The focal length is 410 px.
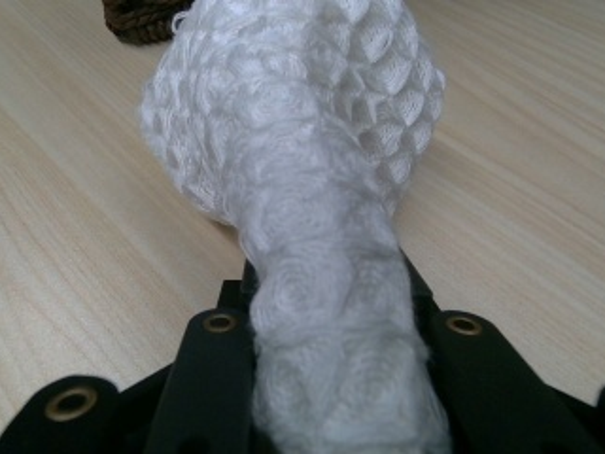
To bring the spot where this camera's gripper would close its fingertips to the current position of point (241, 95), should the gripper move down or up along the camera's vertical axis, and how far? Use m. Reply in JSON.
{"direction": "up", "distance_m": 0.034}

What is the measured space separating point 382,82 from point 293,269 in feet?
0.18

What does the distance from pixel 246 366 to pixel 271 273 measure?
0.052 feet

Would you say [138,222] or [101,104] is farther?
[101,104]

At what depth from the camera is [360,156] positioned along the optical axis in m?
0.08

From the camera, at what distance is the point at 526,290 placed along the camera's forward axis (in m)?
0.14

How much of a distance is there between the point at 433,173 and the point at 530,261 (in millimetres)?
45

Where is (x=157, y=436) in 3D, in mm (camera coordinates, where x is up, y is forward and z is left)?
(-26, 50, 18)

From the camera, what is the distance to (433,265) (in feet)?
0.47

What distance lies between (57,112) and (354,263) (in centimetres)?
15.5

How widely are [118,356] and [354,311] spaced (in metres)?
0.09

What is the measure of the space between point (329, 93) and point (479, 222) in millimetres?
89

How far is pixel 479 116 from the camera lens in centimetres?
17.5

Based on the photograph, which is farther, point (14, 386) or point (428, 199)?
point (428, 199)

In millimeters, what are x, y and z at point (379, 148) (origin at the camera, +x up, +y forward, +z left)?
(19, 102, -19)

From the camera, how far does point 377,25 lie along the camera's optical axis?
0.318 ft

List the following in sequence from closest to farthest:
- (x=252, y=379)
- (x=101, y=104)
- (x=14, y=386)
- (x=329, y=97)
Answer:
1. (x=252, y=379)
2. (x=329, y=97)
3. (x=14, y=386)
4. (x=101, y=104)

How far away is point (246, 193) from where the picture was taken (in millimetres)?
81

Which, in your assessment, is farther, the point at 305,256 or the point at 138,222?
the point at 138,222

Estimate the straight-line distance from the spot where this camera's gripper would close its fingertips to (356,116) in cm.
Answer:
3.8

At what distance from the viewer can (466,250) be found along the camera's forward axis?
14.6 centimetres

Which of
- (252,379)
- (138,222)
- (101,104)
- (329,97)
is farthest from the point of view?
(101,104)

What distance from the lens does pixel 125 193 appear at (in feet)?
0.49

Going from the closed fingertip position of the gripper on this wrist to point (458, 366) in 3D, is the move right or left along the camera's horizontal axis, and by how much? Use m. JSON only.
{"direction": "right", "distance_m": 0.022}

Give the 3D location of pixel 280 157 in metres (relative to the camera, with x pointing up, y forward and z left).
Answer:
(0.013, 0.079, 0.004)

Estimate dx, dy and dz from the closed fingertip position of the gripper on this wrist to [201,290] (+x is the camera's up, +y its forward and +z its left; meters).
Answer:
(-0.014, 0.020, 0.035)

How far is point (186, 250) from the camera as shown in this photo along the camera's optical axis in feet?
0.46
